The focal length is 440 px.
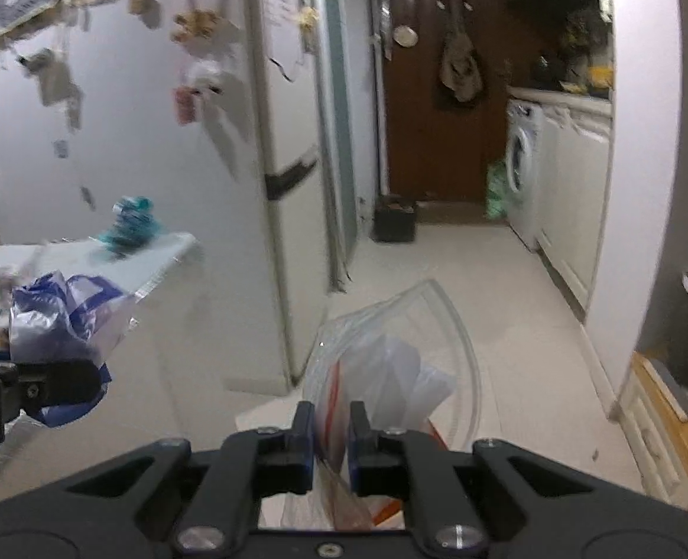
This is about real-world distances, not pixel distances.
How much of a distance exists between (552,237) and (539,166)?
430 millimetres

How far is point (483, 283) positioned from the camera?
2093 millimetres

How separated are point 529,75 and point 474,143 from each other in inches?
26.61

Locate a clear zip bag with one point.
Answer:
[396, 360]

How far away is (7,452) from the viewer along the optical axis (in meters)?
0.247

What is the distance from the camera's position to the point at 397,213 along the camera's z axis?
2.570 meters

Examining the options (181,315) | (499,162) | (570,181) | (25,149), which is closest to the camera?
(181,315)

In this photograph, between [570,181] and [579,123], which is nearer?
[579,123]

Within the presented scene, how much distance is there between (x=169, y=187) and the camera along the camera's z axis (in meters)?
1.175

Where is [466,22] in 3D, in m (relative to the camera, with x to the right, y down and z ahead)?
(0.859, -1.810, 2.623)

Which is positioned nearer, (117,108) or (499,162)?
(117,108)

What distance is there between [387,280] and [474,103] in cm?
160.4

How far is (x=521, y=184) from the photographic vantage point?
7.954 feet

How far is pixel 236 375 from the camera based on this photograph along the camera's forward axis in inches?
56.55

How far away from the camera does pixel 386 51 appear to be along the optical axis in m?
2.693

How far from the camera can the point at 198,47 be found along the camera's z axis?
0.988 metres

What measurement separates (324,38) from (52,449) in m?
1.699

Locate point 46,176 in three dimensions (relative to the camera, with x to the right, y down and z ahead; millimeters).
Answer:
(-995, -362, 1211)
